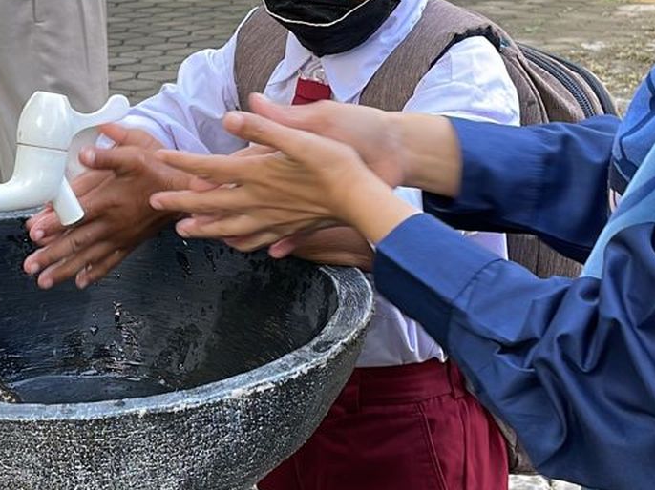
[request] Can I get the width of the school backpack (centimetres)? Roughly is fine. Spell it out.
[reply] Thirty-five centimetres.
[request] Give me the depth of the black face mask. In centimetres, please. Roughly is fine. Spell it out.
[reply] One hundred eighty-four centimetres.
